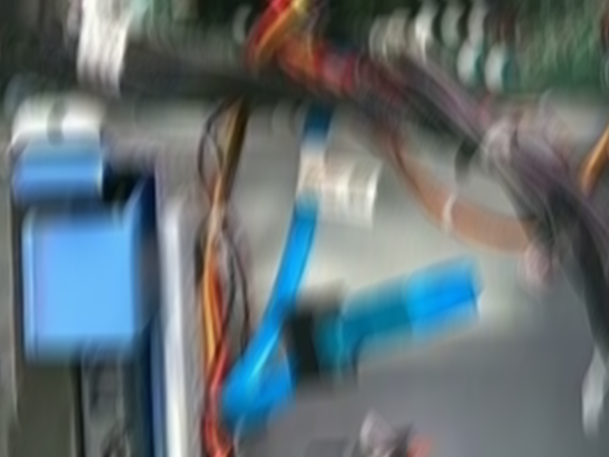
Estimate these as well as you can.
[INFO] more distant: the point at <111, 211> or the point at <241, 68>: The point at <241, 68>.
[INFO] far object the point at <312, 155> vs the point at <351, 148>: The point at <351, 148>.
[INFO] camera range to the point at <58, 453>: 7 inches.
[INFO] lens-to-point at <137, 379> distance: 8 inches.
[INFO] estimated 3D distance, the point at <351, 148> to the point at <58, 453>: 7 inches.
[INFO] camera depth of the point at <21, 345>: 7 inches.
